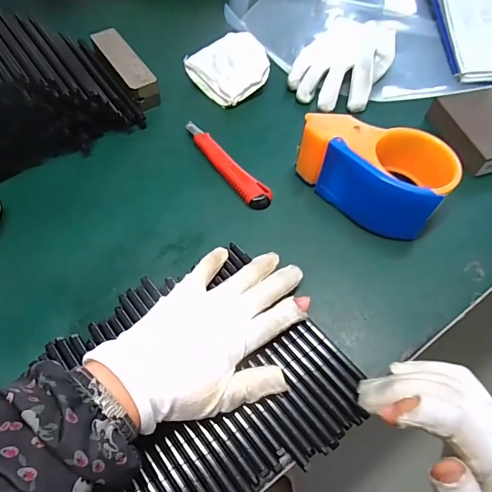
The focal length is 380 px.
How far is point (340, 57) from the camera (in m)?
0.438
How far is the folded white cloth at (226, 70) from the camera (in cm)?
44.3
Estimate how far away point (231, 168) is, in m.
0.379
